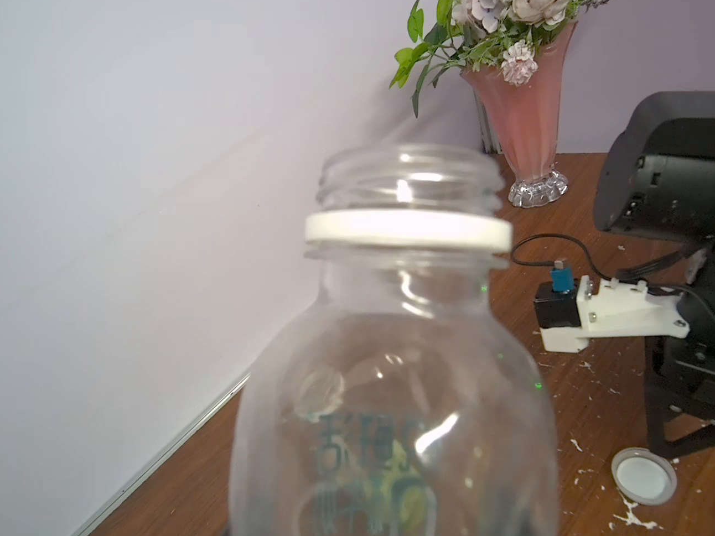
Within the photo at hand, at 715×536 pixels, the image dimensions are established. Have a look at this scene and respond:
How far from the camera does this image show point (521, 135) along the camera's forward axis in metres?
0.568

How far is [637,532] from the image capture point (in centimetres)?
27.8

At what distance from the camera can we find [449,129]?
2.548 ft

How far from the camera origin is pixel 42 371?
473 mm

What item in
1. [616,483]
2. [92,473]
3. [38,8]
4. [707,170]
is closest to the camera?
[707,170]

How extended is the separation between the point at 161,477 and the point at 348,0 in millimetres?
725

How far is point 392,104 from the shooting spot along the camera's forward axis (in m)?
0.684

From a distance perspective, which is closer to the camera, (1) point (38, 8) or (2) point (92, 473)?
(1) point (38, 8)

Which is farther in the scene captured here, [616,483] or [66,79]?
[66,79]

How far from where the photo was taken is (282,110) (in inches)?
22.66

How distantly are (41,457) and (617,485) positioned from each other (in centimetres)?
68.5

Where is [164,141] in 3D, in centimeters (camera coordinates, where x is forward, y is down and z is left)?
(49.4, -15.2, 25.2)

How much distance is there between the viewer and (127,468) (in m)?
0.563

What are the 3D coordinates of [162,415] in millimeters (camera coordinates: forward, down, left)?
(577, 221, 310)

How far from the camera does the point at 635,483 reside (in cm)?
30.0

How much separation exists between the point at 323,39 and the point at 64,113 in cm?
35.7

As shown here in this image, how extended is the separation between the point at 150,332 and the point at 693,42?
84.0cm

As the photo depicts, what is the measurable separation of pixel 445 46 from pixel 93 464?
2.511 ft

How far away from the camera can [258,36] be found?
0.530 metres

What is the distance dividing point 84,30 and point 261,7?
215 mm

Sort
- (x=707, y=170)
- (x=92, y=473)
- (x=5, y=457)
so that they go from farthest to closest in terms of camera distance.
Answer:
(x=92, y=473), (x=5, y=457), (x=707, y=170)

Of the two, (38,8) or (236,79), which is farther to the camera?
(236,79)

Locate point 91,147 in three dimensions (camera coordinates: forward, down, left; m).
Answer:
(0.451, -0.132, 0.318)
